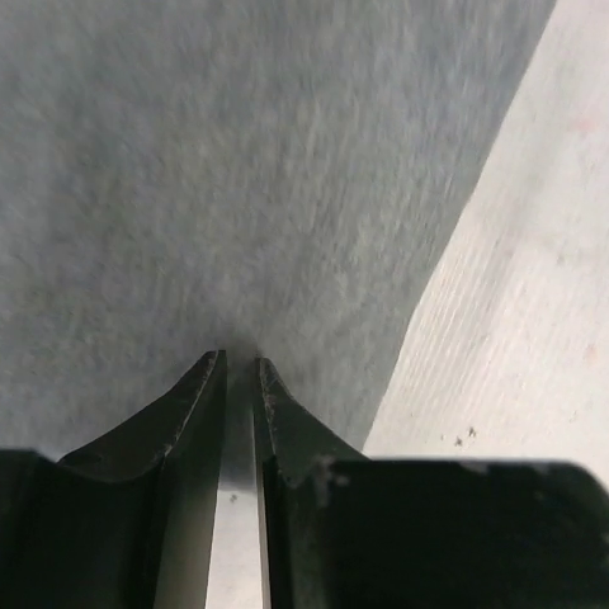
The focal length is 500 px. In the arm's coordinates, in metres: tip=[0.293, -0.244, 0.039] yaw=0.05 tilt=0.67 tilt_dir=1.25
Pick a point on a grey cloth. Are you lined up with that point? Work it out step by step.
Grey cloth: at (107, 190)
Going straight down, the gripper lands at: (227, 349)
Offset right in the image ~ -0.034 m
Offset up in the image ~ 0.052 m
Image right, in the arm's axes = (cos(yaw), sin(yaw)) = (cos(0.05), sin(0.05)) = (0.999, 0.050)
Image up, in the arm's axes = (-sin(yaw), cos(yaw)) = (-0.050, 0.999)
Move = offset right * image right + offset up * image up = -0.034 * (0.999, 0.050) + 0.052 * (-0.050, 0.999) = (-0.037, 0.050) m
New position = tip + move = (0.293, -0.244) + (-0.037, 0.050) = (0.256, -0.194) m
Length of the move = sqrt((-0.037)**2 + 0.050**2) = 0.062 m
Lined up (within 0.02 m)? 0.062 >= 0.02, so no
